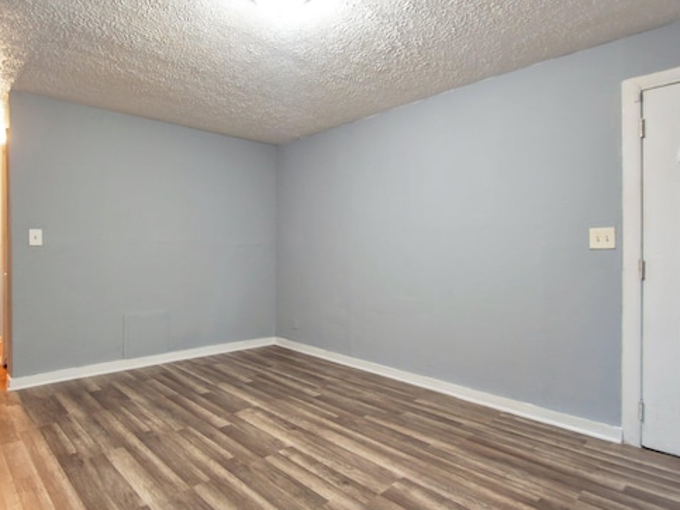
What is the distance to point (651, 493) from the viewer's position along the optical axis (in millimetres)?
2107

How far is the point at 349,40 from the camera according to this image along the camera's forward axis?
2.50m

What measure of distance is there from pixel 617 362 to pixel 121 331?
12.6 ft

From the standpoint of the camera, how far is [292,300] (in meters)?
4.80

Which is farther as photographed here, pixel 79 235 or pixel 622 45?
pixel 79 235

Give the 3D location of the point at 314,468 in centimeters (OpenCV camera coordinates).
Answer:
(-14, 110, 218)

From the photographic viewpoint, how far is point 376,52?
2677mm

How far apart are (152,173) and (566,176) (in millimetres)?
3497

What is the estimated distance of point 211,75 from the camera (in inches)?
115

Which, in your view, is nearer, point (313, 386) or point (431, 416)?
point (431, 416)

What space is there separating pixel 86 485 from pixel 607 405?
291 cm

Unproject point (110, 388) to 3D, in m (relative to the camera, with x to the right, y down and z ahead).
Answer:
(-1.88, 1.09, 3.26)

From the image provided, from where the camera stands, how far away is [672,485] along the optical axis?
2.19 meters

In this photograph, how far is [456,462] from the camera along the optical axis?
2.31 meters

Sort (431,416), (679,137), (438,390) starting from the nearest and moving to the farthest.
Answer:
(679,137), (431,416), (438,390)

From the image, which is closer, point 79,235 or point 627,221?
point 627,221

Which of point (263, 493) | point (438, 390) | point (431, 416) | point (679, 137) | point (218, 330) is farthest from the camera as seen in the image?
point (218, 330)

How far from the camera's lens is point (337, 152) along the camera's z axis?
428cm

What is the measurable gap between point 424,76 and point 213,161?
7.97ft

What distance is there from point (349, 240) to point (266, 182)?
143 cm

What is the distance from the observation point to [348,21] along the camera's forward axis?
2.30 m

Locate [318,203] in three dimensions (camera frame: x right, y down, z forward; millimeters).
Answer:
(-244, -555, 4480)

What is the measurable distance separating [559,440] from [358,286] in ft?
6.58
